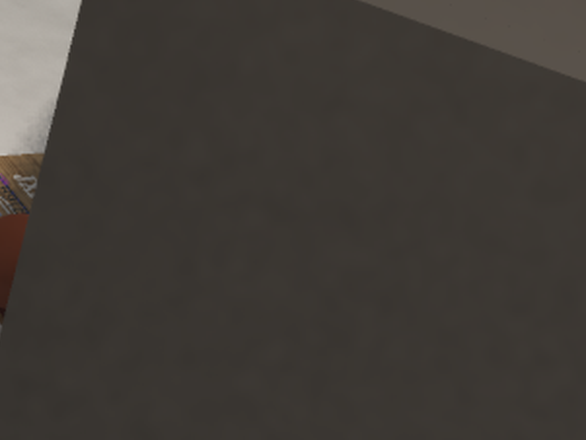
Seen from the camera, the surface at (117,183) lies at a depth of 36.9 cm.
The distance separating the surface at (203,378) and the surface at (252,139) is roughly 7.2 cm.
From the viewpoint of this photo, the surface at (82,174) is 36.9 cm away.
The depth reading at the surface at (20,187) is 85.2 cm.
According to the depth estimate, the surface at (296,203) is 36.2 cm from the camera.
